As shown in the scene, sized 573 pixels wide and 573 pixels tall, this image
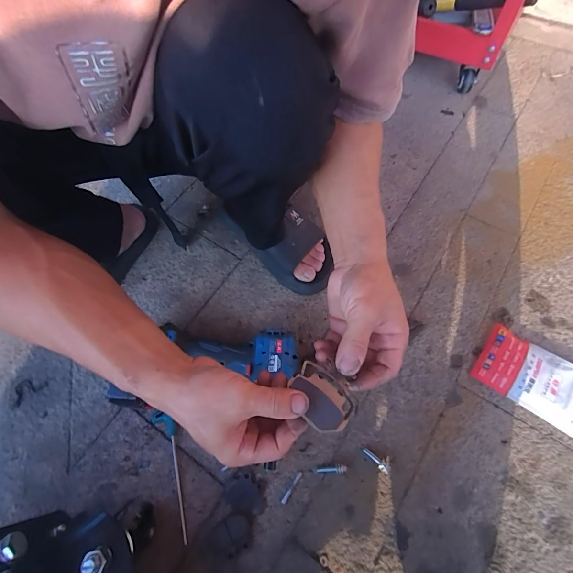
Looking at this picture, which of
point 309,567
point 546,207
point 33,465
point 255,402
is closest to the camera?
point 255,402

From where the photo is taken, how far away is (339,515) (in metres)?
0.42

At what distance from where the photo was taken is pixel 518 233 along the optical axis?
1.915ft

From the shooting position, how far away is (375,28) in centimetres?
25.7

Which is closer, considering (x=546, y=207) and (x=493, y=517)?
(x=493, y=517)

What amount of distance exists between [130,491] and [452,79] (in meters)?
1.01

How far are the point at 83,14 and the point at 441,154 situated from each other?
65.7 centimetres

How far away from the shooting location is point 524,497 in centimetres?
41.8

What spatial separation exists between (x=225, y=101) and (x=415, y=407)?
17.94 inches

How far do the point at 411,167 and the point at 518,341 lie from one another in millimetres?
374

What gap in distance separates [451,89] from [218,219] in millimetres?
613

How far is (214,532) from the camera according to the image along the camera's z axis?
414mm

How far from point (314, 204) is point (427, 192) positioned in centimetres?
21.9

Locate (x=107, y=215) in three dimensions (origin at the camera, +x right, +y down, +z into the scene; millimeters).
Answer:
(-285, -113, 521)

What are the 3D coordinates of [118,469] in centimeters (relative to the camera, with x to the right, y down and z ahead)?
(-23.5, 25.6, 45.7)

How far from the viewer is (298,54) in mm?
204

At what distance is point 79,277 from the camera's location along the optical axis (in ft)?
0.94

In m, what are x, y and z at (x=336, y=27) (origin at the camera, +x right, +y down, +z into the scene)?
(0.035, -0.180, 0.227)

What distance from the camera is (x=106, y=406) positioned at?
49.5 centimetres

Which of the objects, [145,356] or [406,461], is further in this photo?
[406,461]

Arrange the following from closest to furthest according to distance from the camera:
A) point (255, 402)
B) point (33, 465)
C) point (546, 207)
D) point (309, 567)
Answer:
1. point (255, 402)
2. point (309, 567)
3. point (33, 465)
4. point (546, 207)

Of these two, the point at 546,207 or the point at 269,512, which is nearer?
the point at 269,512

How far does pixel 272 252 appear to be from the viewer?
1.782 ft
